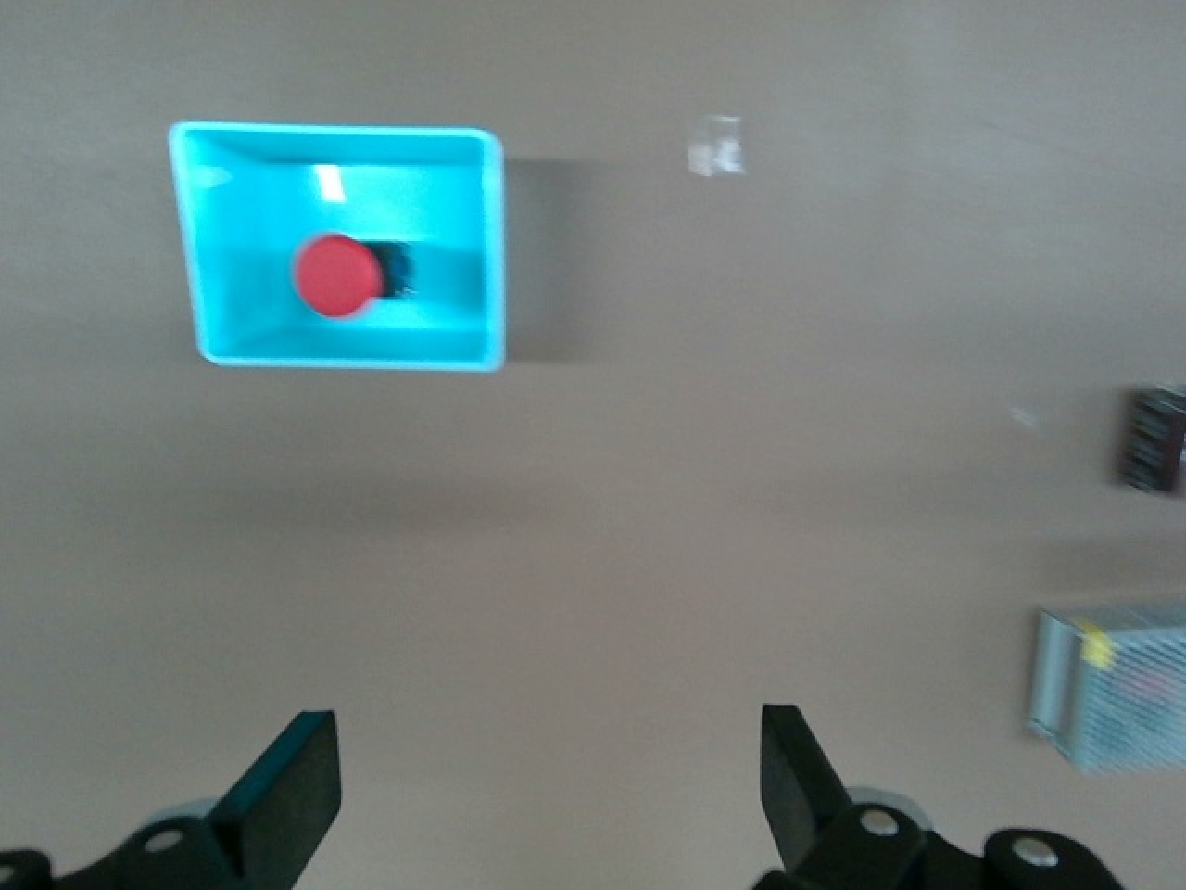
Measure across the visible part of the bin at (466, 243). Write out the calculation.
Real size ≈ 11.1 cm
Edges: (334, 366), (339, 127)
Size in pixels = sqrt((339 - 334)^2 + (366 - 127)^2) = 239 px
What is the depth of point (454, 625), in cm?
47.2
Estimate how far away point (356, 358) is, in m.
0.360
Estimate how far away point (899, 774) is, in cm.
51.1
